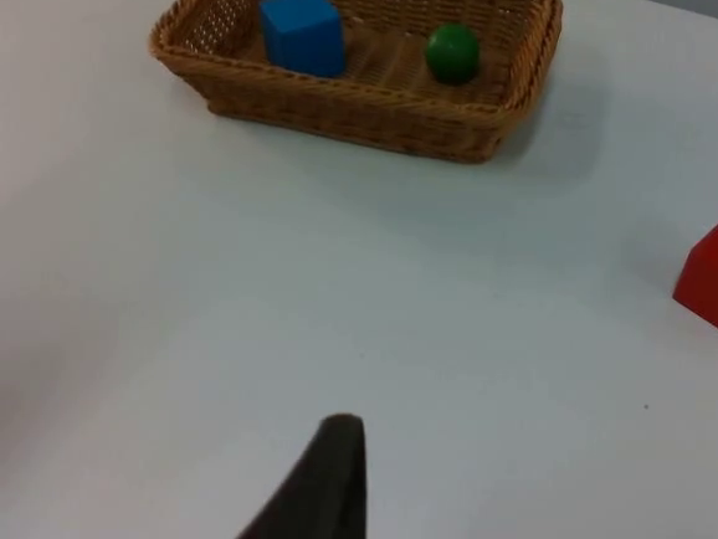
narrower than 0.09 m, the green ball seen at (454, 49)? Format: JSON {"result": true}
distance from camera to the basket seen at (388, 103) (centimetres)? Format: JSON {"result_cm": 51.5}
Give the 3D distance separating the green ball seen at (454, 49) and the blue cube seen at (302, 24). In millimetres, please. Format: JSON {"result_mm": 116}
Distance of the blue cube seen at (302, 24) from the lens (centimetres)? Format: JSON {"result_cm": 57.1}
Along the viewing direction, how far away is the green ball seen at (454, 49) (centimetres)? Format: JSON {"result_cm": 58.2}
